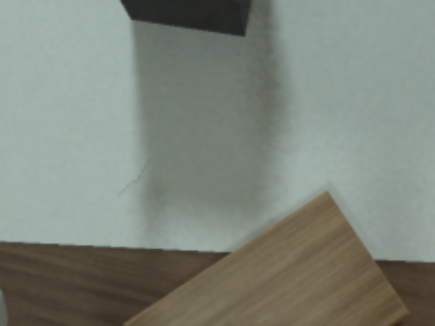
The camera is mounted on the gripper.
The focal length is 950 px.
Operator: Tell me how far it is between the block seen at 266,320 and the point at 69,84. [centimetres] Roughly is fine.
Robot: 8cm.
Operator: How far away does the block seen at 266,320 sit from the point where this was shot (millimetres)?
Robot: 208mm.
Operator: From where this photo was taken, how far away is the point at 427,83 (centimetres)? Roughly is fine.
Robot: 23cm.
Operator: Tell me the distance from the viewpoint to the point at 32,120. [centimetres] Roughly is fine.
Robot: 24cm.
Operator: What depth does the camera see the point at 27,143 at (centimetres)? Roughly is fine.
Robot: 24cm.
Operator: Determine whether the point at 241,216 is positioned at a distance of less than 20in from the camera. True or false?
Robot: True.
